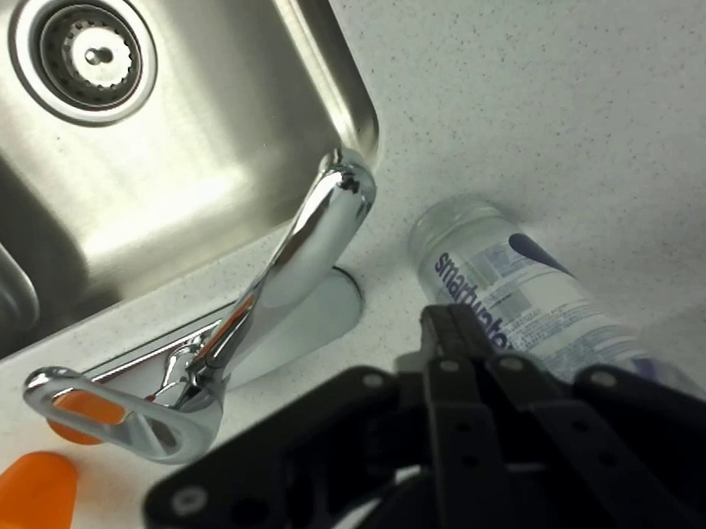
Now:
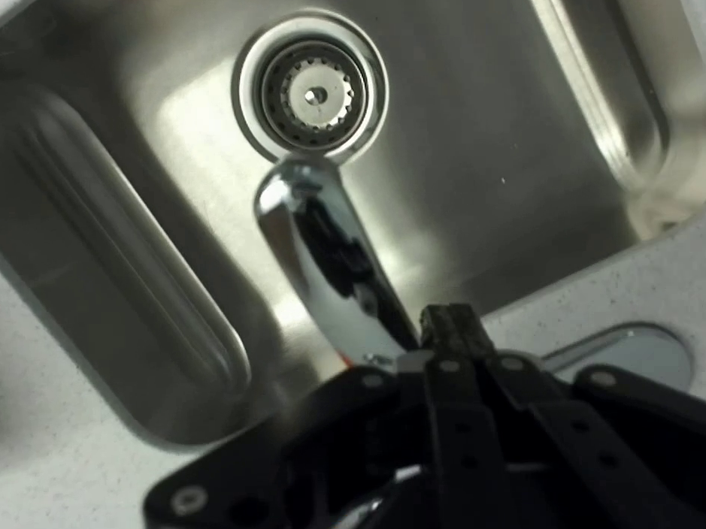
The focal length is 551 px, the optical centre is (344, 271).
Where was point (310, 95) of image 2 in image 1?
[90, 55]
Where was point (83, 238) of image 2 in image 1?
out of view
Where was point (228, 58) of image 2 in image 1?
[5, 13]
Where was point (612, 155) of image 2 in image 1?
[343, 130]
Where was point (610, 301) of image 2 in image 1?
hidden
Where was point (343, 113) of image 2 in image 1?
[125, 74]
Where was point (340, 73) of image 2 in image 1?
[120, 37]
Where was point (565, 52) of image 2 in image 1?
[304, 42]
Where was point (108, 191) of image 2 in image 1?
out of view
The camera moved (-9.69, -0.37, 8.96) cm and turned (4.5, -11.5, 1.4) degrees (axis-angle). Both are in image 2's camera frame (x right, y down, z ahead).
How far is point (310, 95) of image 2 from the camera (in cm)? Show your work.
In image 1: (90, 55)
Lens distortion: small
With the camera's turn undone = (90, 55) rotated by (-4.5, 11.5, -1.4) degrees = (215, 120)
Parallax in x = 215 - 310 = -95 px
Pixels from centre = 215 - 344 = -129 px
Depth = (focal length * move right - pixels from centre * move ahead) / parallax = (551 * (-9.69) - (-129) * 8.96) / (-95) = (-5339.19 - (-1155.84)) / (-95) = -4183.35 / (-95) = 44.0 cm
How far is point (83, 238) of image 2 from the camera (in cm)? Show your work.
In image 1: out of view, so can't triangulate
Depth by eye: about 43.2 cm
